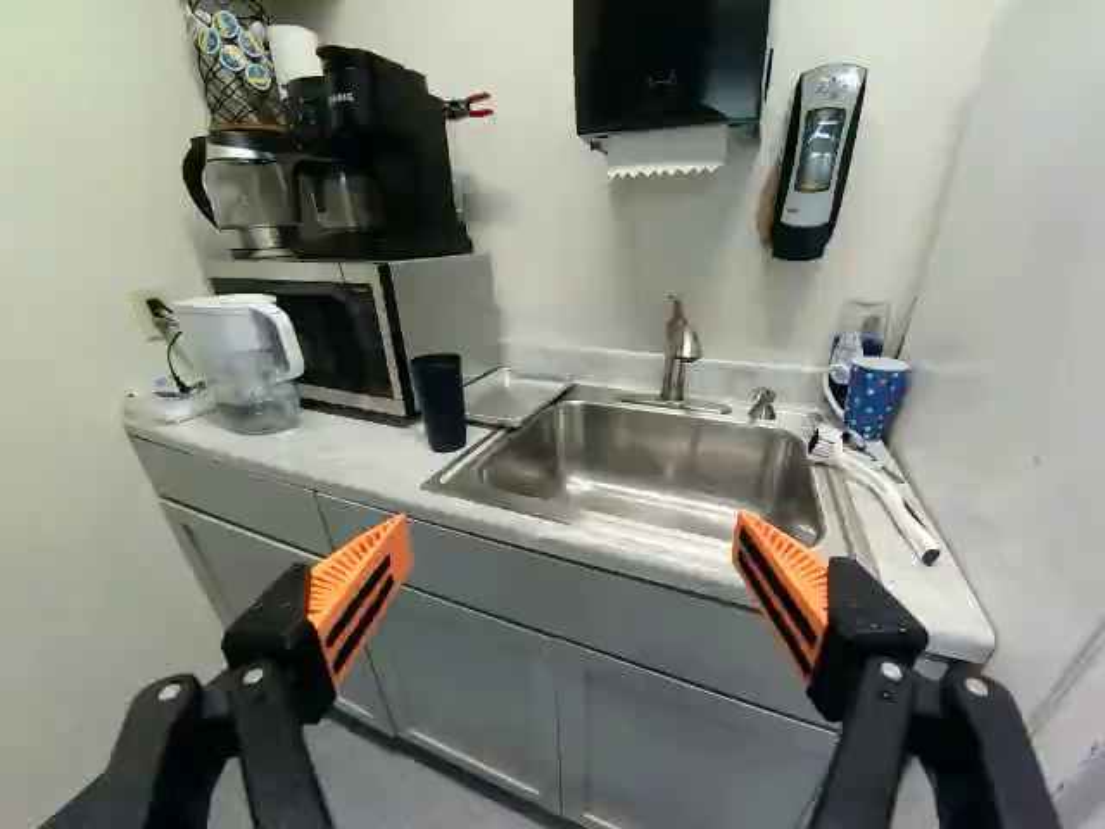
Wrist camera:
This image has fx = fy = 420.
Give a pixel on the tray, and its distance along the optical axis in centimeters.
(x=515, y=399), 101.3 centimetres
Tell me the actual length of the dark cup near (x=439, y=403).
17.7 centimetres
